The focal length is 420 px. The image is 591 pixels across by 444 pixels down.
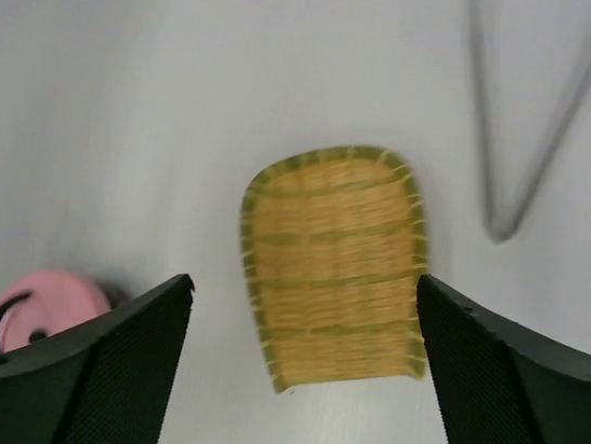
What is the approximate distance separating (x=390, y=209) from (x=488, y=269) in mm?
102

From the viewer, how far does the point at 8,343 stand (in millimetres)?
388

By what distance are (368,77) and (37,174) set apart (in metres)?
0.410

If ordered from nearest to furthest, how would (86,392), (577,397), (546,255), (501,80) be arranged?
(577,397) → (86,392) → (546,255) → (501,80)

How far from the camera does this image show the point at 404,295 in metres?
0.357

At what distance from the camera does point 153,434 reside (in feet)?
0.382

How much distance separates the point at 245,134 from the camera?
0.462 m

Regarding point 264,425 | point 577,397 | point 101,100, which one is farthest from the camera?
point 101,100

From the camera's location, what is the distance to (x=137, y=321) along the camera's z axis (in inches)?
4.08

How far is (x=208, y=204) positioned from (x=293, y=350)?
0.181 m

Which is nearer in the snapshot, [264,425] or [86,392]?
[86,392]

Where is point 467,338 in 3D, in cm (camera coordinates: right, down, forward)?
(4.2, 2.9, 10.2)

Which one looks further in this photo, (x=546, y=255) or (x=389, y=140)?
(x=389, y=140)

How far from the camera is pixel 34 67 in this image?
1.863 ft

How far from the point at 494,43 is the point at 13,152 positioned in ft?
1.892

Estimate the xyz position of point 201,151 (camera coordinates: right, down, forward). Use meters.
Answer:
(-0.103, -0.078, 0.470)

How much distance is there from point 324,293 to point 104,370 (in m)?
0.308

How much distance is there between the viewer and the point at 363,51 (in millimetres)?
453

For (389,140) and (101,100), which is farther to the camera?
(101,100)

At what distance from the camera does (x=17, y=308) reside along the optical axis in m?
0.392

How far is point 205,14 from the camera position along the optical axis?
520mm

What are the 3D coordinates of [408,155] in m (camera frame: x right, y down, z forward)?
(0.111, -0.065, 0.411)

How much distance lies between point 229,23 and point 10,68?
315mm
